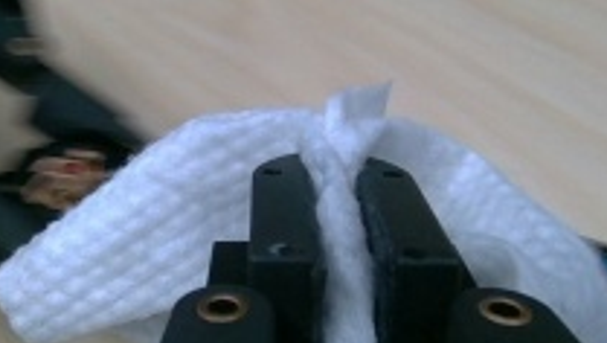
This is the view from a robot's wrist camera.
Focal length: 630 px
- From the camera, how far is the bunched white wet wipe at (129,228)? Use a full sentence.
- Relative to the camera, the bunched white wet wipe at (129,228) sits at a depth of 11.6 centimeters.
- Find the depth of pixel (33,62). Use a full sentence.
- Pixel (33,62) lies at roughly 15.2 centimeters from the camera.
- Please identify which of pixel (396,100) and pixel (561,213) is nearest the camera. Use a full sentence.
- In this photo, of pixel (396,100) and pixel (561,213), the one closer to the camera is pixel (561,213).
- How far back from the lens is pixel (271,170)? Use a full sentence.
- Pixel (271,170) has a depth from the camera of 10.2 centimeters.
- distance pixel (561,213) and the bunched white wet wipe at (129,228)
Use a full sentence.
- Going straight from pixel (561,213) to the bunched white wet wipe at (129,228) covers 13.6 centimeters.
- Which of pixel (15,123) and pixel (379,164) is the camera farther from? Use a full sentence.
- Of pixel (15,123) and pixel (379,164), the one farther from the camera is pixel (15,123).
